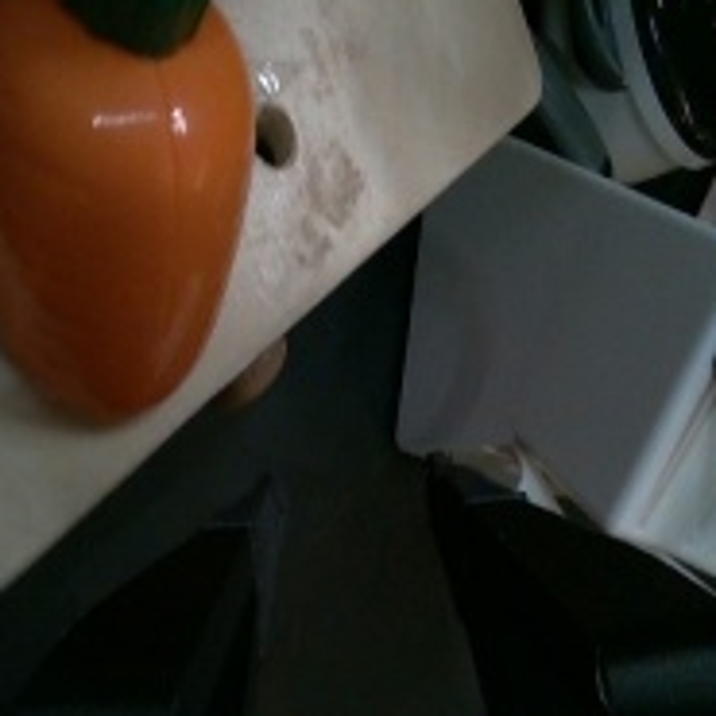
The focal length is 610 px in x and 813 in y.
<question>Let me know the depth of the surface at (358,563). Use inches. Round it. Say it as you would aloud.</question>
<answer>Nine inches.</answer>
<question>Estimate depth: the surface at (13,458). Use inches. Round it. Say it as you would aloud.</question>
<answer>Three inches.</answer>
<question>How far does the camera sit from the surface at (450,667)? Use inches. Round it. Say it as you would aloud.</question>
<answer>Ten inches.</answer>
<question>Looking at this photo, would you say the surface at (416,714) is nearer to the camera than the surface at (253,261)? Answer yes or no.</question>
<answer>No.</answer>
